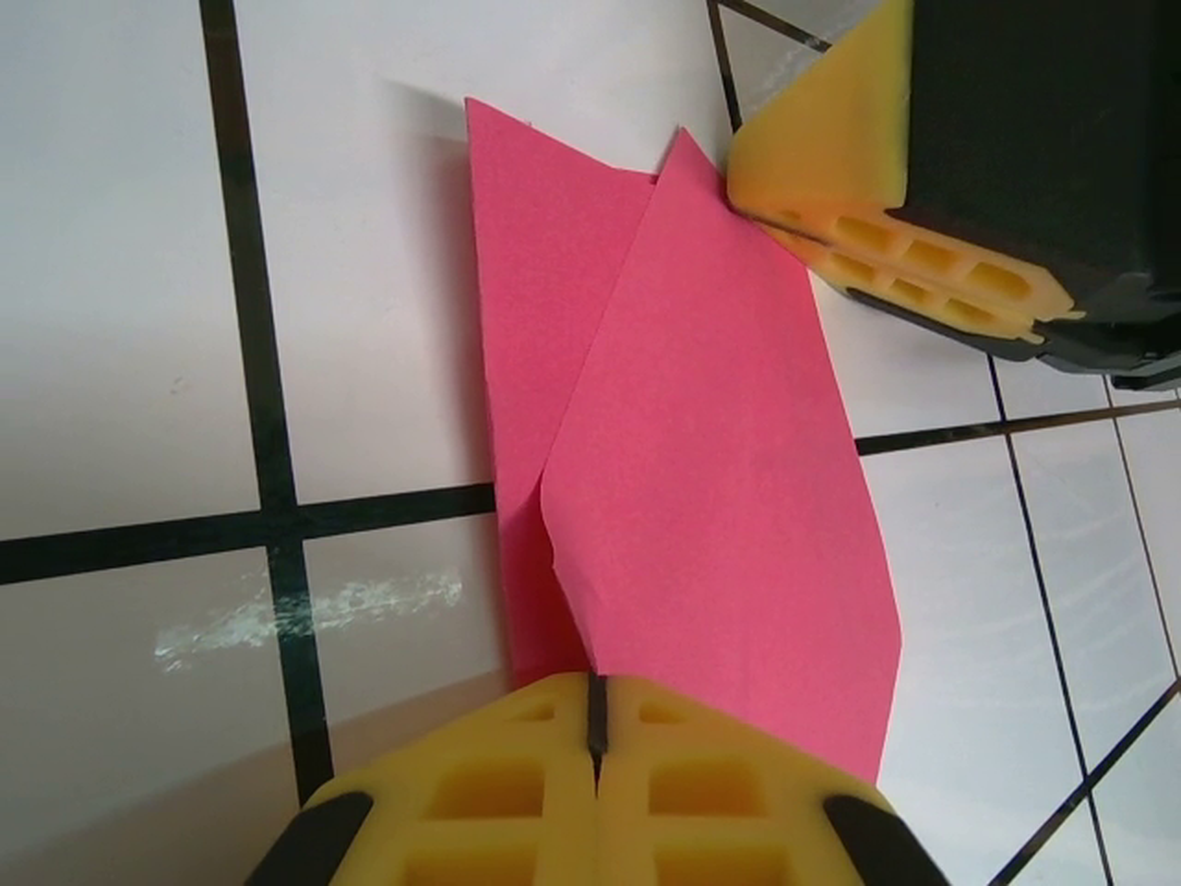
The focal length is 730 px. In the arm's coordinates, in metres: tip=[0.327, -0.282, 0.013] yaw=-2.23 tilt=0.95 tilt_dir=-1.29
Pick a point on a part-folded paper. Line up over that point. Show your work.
Part-folded paper: at (711, 497)
Spot straight below the gripper: (564, 709)
Gap right in the picture: about 0.030 m
Gap up in the picture: about 0.033 m
Picture right, in the arm's axes = (cos(yaw), sin(yaw)) = (cos(-2.23), sin(-2.23)) = (-0.612, -0.790)
Picture up, in the arm's axes = (-sin(yaw), cos(yaw)) = (0.790, -0.612)
Move = gap right * picture right + gap up * picture up = 0.030 * (-0.612, -0.790) + 0.033 * (0.790, -0.612) = (0.008, -0.044) m
Goal = tip + move = (0.327, -0.282) + (0.008, -0.044) = (0.335, -0.326) m
Distance to move = sqrt(0.008^2 + (-0.044)^2) = 0.045 m
Lined up to begin with (within 0.02 m)? 0.045 >= 0.02, so no
